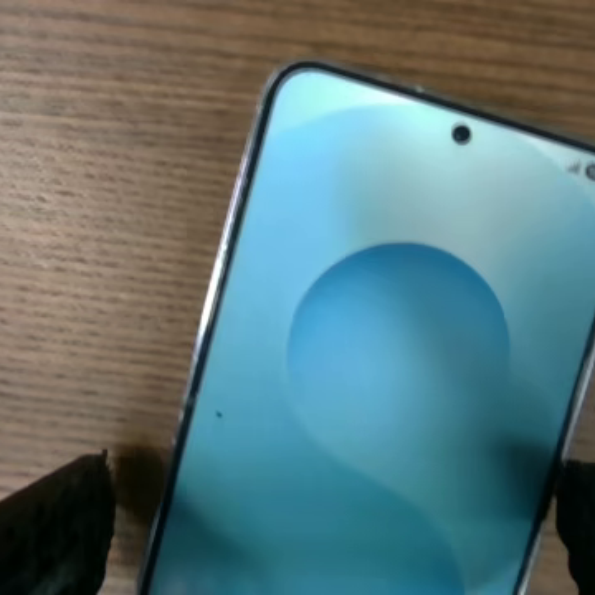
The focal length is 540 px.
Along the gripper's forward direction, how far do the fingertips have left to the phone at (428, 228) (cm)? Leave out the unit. 2.2
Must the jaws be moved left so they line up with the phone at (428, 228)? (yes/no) No
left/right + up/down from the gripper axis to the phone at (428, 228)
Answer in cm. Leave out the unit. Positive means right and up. [1.6, 4.1]
